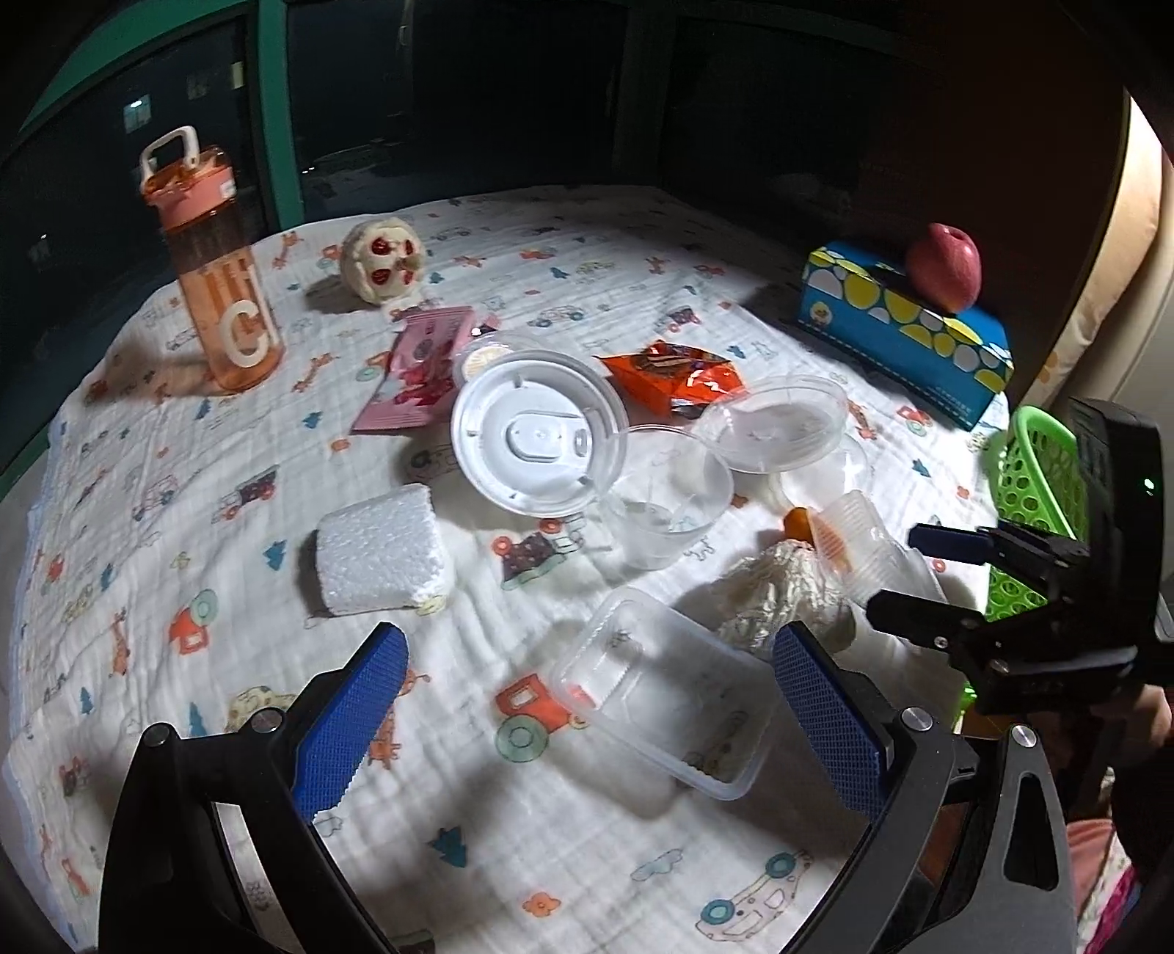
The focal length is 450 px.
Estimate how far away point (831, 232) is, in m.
0.526
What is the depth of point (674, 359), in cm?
29.6
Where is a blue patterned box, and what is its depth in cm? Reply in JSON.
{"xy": [955, 359], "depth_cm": 28.7}
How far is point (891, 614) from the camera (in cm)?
15.0
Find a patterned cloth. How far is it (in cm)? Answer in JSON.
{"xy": [560, 869], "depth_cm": 13.3}
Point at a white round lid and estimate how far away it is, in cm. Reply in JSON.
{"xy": [540, 439], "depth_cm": 24.7}
